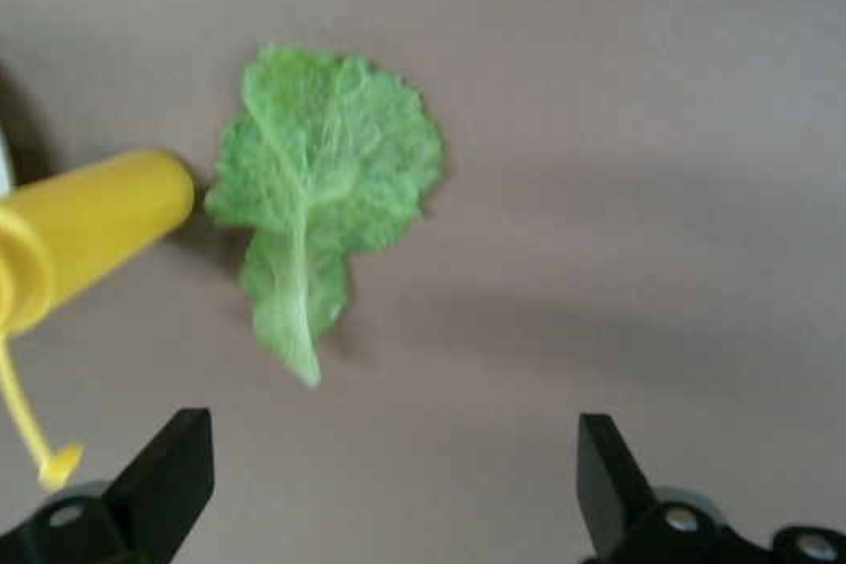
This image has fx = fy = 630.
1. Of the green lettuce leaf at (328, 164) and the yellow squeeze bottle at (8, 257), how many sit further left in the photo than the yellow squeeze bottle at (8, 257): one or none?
none
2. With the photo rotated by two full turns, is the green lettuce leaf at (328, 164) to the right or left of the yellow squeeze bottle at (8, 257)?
right
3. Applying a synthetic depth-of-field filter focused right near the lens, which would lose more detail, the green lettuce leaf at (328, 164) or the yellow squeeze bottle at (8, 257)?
the green lettuce leaf
